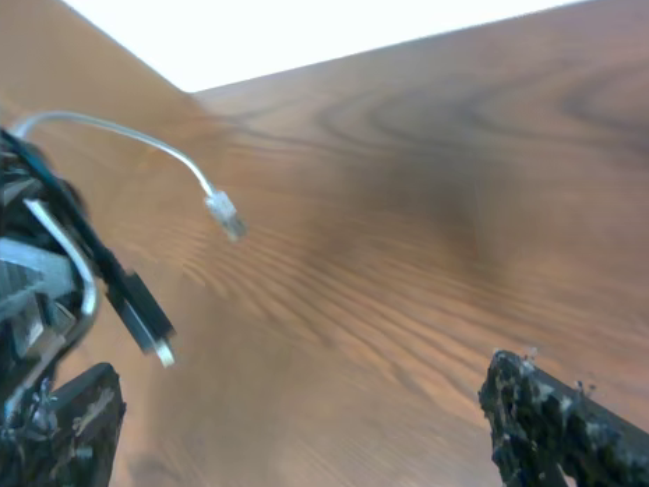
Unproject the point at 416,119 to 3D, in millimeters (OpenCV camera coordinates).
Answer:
(90, -123, 455)

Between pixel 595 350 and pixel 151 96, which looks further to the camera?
pixel 151 96

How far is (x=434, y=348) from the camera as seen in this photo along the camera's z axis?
335 mm

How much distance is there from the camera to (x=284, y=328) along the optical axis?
0.446 metres

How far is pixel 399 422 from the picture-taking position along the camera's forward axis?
328 mm

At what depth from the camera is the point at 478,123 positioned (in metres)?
0.403

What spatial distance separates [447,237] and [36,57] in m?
0.815

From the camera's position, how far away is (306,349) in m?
0.416

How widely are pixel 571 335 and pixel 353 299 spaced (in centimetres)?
17.3

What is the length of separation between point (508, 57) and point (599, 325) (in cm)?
25.4

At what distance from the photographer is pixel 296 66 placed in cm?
67.5

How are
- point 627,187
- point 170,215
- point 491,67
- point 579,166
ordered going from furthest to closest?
1. point 170,215
2. point 491,67
3. point 579,166
4. point 627,187

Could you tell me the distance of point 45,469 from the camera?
2.91 inches

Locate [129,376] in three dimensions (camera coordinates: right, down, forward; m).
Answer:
(-0.268, 0.181, 0.601)

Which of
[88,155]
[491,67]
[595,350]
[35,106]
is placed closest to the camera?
[595,350]

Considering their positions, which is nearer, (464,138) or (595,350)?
(595,350)

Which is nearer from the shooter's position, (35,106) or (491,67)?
(491,67)

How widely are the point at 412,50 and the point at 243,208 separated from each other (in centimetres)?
27.9

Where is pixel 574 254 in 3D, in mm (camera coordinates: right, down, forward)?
(160, 7, 303)

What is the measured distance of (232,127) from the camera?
73.3 centimetres

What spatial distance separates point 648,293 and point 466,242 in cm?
11.9

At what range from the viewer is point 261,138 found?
2.131ft

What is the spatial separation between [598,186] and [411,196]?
0.478 ft
